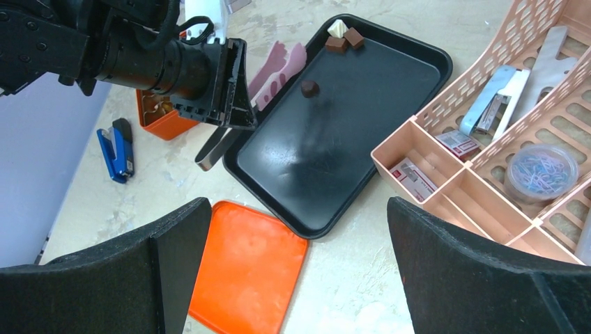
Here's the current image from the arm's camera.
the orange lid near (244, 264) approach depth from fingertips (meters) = 0.100
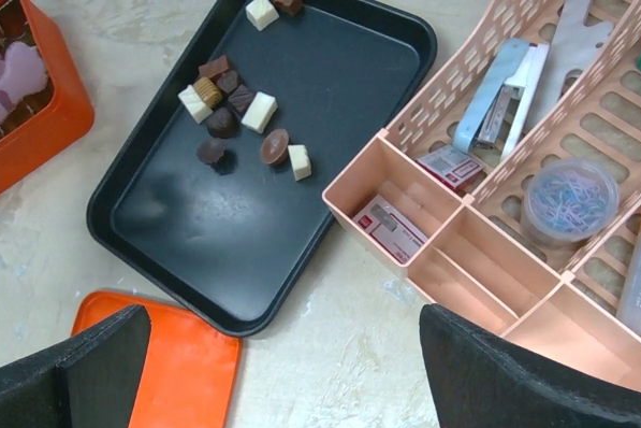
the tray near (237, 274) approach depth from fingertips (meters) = 0.195
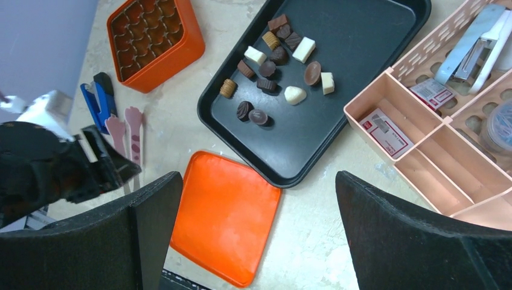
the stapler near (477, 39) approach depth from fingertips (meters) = 0.214
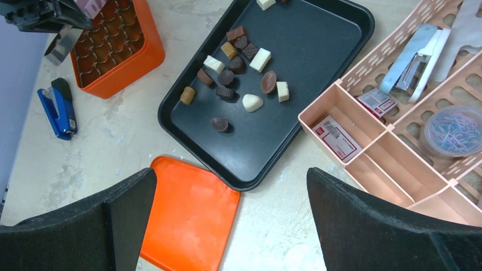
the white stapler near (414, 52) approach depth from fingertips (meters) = 0.231
